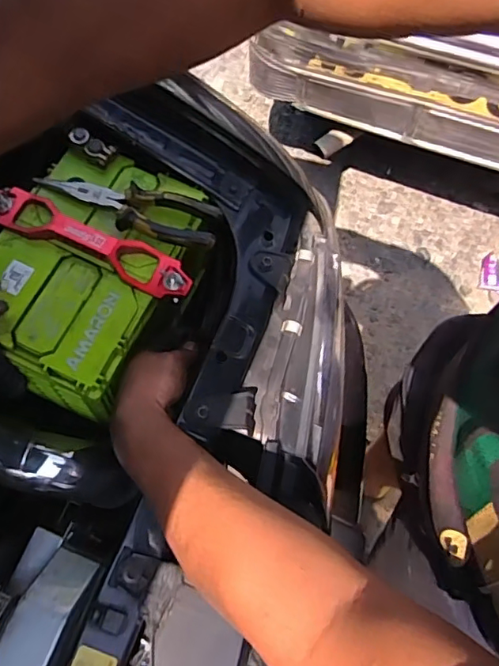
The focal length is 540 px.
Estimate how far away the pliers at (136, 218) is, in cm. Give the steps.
Opposite edges: (45, 177), (218, 219)
Real size across the view: about 18.3 cm
Size in pixels = sqrt((218 - 45)^2 + (219 - 177)^2) = 178 px
Distance = focal length * real size / size in pixels = 540 * 18.3 / 178 = 55.5 cm
